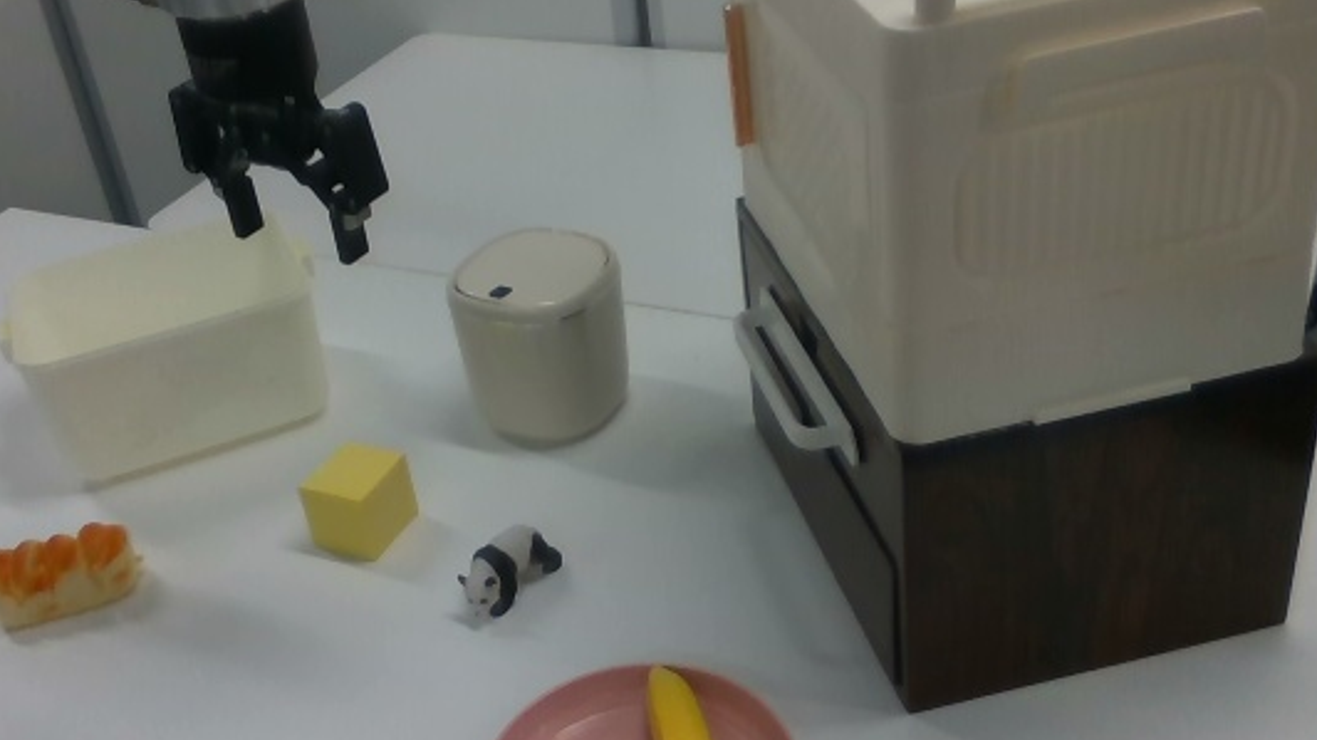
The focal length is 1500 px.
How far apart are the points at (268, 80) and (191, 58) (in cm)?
4.7
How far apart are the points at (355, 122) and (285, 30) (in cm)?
6.5
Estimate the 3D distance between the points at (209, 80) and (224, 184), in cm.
10.2
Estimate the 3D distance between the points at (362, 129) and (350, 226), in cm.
6.4
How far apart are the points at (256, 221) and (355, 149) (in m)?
0.136
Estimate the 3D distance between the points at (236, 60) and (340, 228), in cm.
12.1
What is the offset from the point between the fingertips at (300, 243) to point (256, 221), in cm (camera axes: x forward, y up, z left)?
2.2, 1.7, 3.4
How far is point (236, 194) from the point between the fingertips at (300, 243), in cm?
5.3
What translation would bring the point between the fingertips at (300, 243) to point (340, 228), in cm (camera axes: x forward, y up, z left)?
-4.5, 0.5, -3.3
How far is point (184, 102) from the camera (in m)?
0.942
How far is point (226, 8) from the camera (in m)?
0.842
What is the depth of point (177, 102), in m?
0.944
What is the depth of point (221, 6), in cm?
84.1
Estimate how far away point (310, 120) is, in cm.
89.8
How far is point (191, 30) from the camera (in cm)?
86.7
